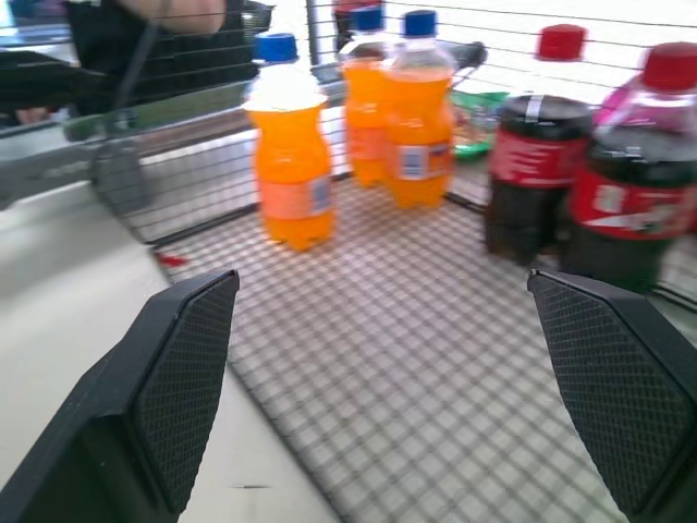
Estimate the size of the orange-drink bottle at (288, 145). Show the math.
Physical size ≈ 15.9 cm
Edges: (280, 34), (296, 250)
Size in pixels = √((296 - 280)² + (250 - 34)²) = 217 px
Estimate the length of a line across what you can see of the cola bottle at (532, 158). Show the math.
Physical size ≈ 15.3 cm
Edges: (501, 255), (577, 26)
Size in pixels = √((577 - 501)² + (255 - 26)²) = 241 px
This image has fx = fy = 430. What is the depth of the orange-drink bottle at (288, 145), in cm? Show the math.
Distance from the camera = focal length · physical size / size in pixels = 430 · 15.9 / 217 = 31.5 cm
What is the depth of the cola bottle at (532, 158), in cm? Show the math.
Distance from the camera = focal length · physical size / size in pixels = 430 · 15.3 / 241 = 27.3 cm
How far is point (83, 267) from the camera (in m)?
0.357
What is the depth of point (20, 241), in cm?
39.4
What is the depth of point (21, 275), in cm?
35.2
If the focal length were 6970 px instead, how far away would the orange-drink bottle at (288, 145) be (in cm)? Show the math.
Distance from the camera = focal length · physical size / size in pixels = 6970 · 15.9 / 217 = 510.7 cm
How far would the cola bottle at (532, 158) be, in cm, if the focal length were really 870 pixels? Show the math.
Distance from the camera = focal length · physical size / size in pixels = 870 · 15.3 / 241 = 55.2 cm
